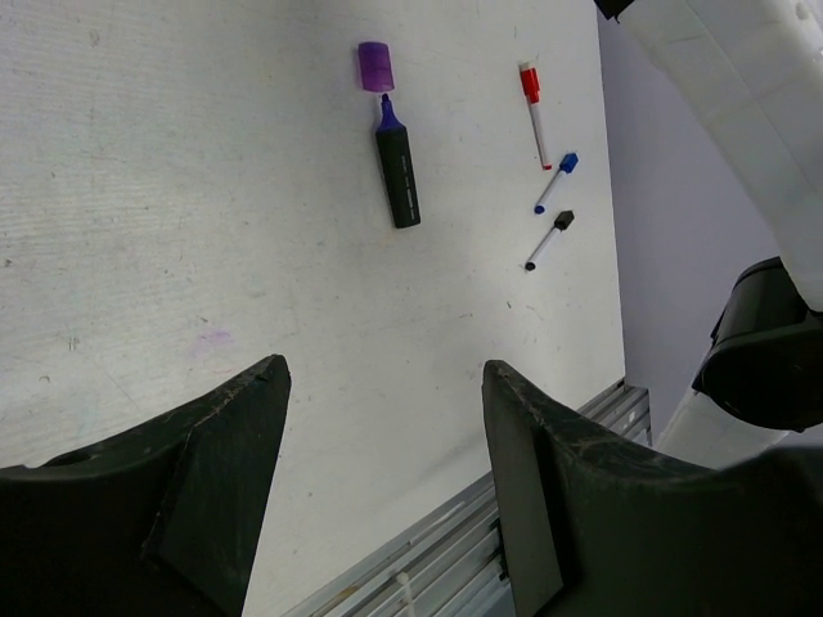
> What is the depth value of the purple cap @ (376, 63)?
Approx. 362 mm
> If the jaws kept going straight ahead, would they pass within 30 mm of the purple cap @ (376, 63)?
Nope
